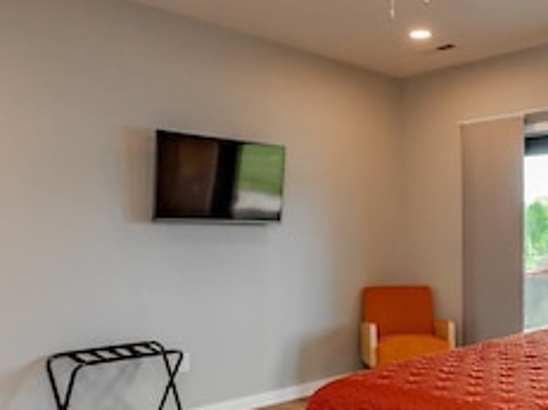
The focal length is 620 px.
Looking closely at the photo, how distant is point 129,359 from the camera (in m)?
3.96

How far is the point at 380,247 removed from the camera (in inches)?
215

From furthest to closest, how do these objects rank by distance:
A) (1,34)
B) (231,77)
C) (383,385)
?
(231,77), (1,34), (383,385)

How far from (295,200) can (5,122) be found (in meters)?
1.94

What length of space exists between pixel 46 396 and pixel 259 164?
6.48 ft

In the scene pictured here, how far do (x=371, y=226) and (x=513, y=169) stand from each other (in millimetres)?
1360

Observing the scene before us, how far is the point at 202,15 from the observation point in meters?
4.50

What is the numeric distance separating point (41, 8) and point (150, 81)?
0.67m

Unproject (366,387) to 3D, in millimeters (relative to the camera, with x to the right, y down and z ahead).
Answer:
(301, 580, 1905)

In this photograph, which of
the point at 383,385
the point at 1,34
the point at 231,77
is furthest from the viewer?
the point at 231,77

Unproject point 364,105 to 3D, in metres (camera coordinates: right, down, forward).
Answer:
(0.83, -0.85, 5.44)

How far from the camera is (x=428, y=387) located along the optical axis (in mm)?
1837

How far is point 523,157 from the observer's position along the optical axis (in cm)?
457

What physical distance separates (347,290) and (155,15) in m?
2.46

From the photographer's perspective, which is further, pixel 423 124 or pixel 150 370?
pixel 423 124

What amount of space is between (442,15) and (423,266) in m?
2.22

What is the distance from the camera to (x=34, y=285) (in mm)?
3976

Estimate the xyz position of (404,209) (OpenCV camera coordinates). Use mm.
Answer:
(1232, 48, 5607)

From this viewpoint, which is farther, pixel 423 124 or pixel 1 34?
pixel 423 124

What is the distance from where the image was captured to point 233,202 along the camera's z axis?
4502 mm

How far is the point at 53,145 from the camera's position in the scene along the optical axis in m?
4.08

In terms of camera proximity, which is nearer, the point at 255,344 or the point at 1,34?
the point at 1,34

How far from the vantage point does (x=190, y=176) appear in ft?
14.3
